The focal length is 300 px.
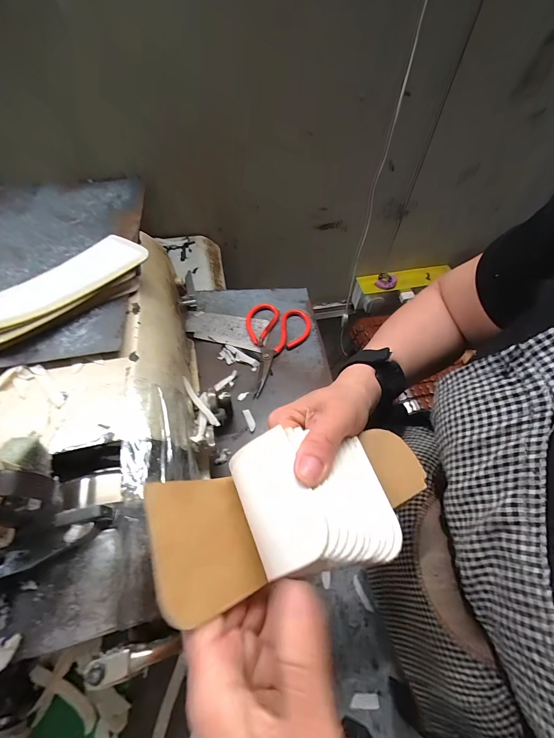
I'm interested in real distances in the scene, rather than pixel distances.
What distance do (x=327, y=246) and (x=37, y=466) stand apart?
0.713m

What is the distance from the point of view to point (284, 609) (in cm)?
13.7

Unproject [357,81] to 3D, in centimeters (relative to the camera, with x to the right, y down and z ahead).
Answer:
(12.2, -43.6, 45.9)

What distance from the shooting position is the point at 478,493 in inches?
6.76

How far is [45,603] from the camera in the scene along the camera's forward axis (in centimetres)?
19.3

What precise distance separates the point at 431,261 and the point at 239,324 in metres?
0.627

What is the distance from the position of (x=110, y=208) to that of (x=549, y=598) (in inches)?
24.51

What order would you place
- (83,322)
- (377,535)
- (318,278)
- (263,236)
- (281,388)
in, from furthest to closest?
(318,278)
(263,236)
(281,388)
(83,322)
(377,535)

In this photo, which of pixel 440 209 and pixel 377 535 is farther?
pixel 440 209

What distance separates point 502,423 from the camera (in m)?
0.169

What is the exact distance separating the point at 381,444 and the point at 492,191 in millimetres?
838

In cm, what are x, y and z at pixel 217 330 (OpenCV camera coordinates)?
(-9.9, -6.5, 50.8)

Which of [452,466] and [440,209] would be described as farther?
[440,209]

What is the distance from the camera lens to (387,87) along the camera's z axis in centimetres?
52.6

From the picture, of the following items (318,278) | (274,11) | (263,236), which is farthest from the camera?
(318,278)

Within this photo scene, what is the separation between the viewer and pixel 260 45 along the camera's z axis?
27.3 centimetres

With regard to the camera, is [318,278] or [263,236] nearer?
[263,236]

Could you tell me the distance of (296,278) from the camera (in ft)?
2.803

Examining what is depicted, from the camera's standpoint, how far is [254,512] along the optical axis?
7.17 inches

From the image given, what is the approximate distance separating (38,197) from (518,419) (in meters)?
0.687

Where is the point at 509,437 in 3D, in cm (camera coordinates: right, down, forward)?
(12.7, 3.7, 16.4)

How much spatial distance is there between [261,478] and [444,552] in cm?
15.6

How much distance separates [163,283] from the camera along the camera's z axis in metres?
0.415
